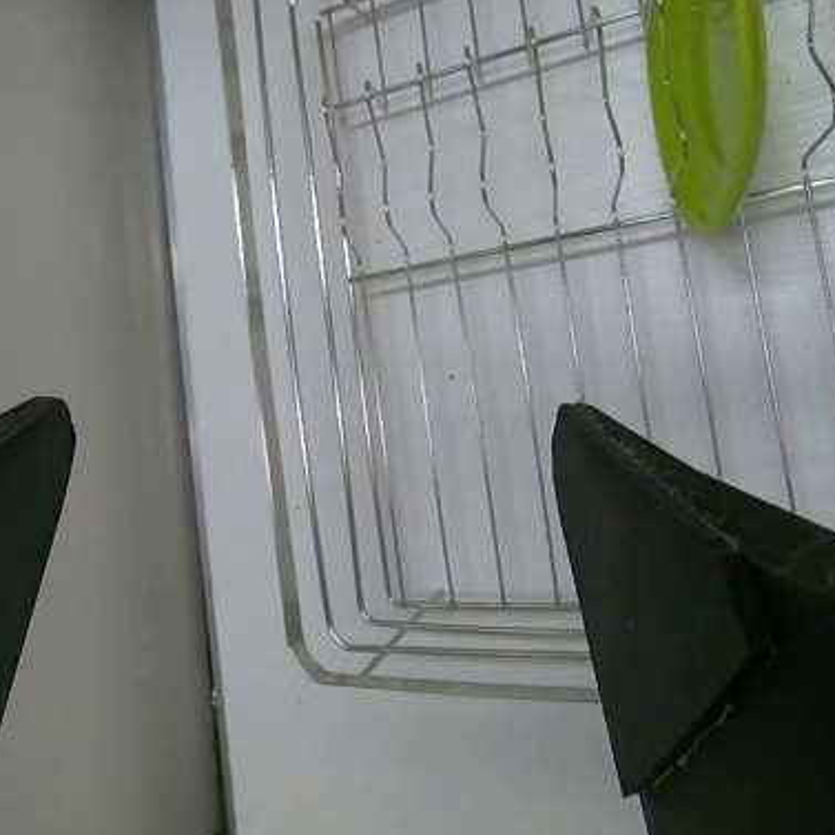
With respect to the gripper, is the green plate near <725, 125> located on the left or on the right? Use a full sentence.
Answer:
Measured against the claw, the green plate near <725, 125> lies right.
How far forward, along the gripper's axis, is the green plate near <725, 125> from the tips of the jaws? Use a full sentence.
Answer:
The green plate near <725, 125> lies ahead of the gripper tips, along the gripper axis, by 20.7 cm.
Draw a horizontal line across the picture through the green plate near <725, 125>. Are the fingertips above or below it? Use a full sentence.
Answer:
In the picture, the fingertips are below the green plate near <725, 125>.
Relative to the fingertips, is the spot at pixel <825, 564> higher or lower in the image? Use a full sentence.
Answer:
The spot at pixel <825, 564> is lower in the image.
